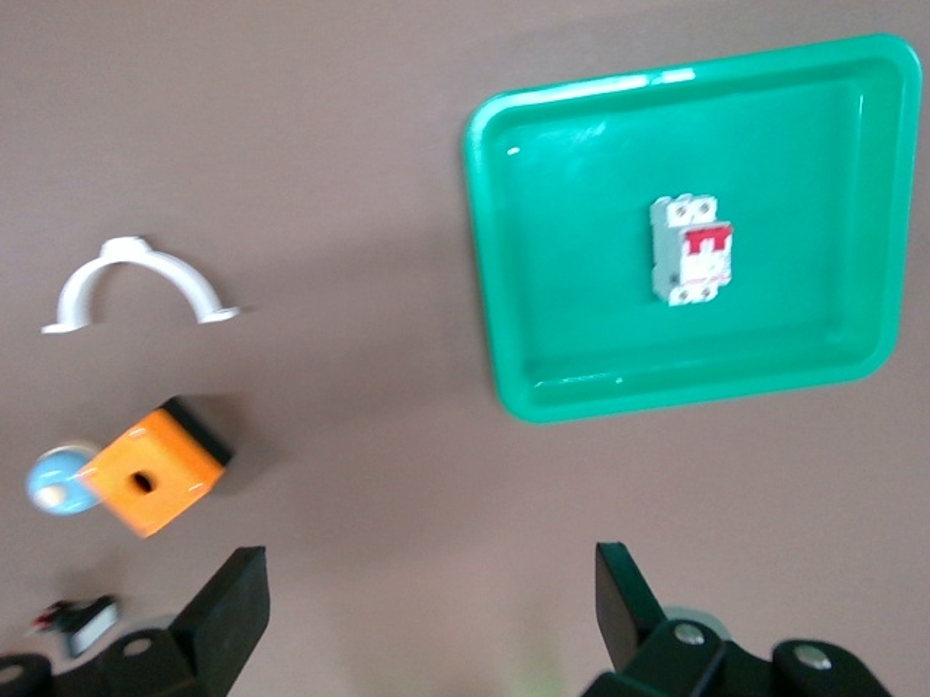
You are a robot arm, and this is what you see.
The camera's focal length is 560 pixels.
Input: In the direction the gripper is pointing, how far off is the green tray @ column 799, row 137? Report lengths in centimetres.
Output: 29.4
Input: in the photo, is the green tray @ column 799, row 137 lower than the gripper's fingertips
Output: no
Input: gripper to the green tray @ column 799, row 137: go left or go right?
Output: right
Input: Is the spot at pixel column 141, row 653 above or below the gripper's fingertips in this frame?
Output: below
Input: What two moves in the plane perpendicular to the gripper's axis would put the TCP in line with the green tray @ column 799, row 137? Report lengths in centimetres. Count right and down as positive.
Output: [27.3, -19.4]
